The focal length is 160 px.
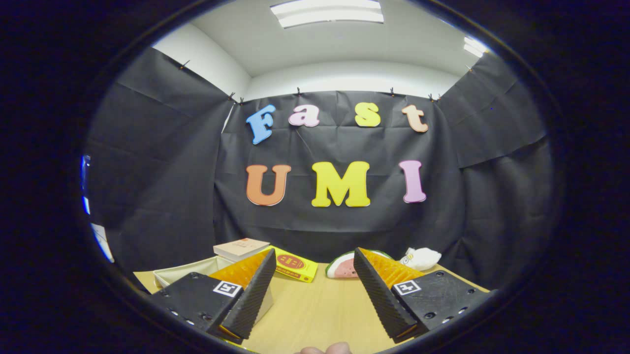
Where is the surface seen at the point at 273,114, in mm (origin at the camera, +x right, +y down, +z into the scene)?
(-374, -605, 1140)

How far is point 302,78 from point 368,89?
0.691 m

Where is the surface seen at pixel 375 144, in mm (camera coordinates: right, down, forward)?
(365, -266, 975)

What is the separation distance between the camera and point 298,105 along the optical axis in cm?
113.4

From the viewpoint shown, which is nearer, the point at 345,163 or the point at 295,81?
the point at 345,163

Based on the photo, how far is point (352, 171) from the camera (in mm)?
956

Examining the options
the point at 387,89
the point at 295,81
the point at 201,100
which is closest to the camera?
the point at 201,100

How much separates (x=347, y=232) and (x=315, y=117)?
0.919 metres

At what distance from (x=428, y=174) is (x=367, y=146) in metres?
0.468

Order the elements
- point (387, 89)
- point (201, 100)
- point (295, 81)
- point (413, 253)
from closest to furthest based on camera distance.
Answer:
point (413, 253) → point (201, 100) → point (387, 89) → point (295, 81)

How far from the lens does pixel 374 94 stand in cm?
105.7

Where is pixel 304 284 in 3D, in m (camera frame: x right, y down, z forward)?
(-0.060, 0.484, 0.498)

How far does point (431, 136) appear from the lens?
0.898 meters

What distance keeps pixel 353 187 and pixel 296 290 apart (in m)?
0.710

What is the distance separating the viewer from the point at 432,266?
1.499 ft

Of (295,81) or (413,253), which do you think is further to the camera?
(295,81)

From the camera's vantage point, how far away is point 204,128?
906mm

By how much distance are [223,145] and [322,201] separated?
2.980 feet

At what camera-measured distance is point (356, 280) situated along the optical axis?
53.0 cm

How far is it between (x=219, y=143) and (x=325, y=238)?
1138 millimetres

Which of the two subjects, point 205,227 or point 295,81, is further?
point 295,81

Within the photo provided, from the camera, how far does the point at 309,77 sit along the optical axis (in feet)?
4.230

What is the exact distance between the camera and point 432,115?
923 mm
